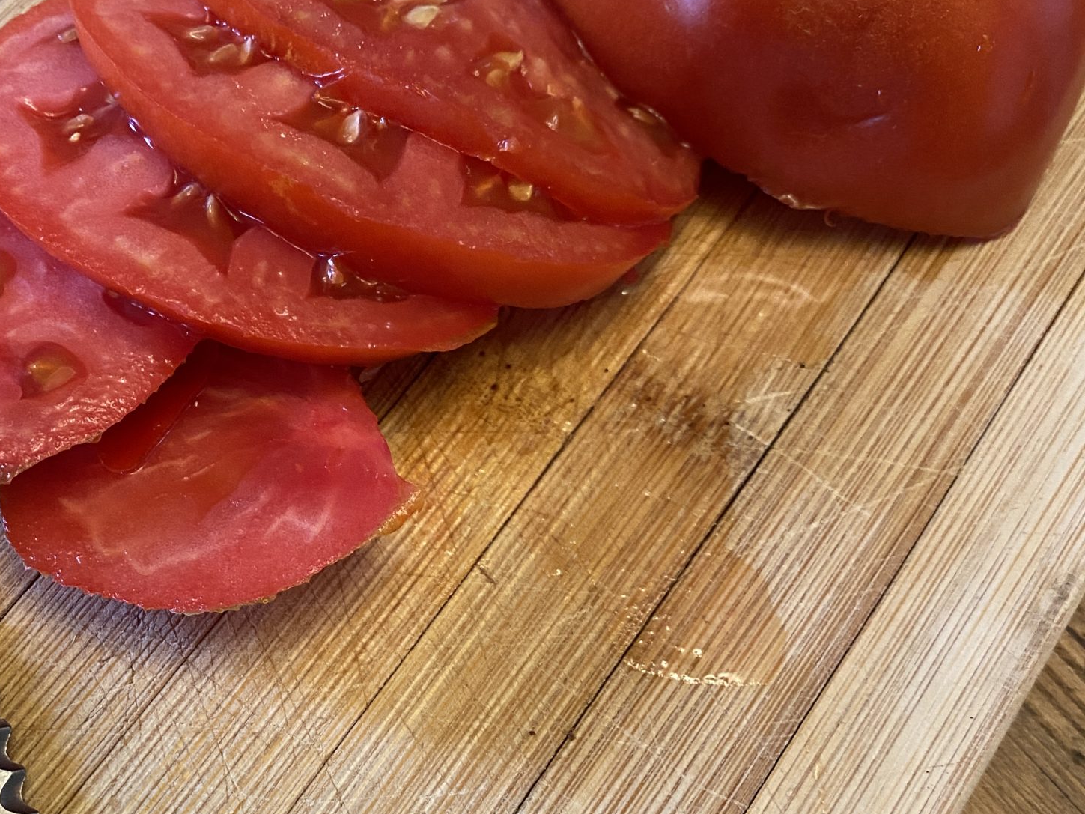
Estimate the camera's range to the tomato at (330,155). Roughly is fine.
Its depth is about 9 inches.
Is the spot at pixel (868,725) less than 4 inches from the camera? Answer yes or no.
no
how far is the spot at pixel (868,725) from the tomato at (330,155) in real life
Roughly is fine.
Looks like 4 inches.
